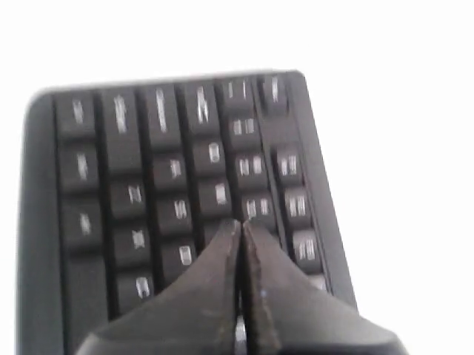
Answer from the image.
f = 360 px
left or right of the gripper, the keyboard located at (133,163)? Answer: left
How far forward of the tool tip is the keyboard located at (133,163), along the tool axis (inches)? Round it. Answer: 2 in
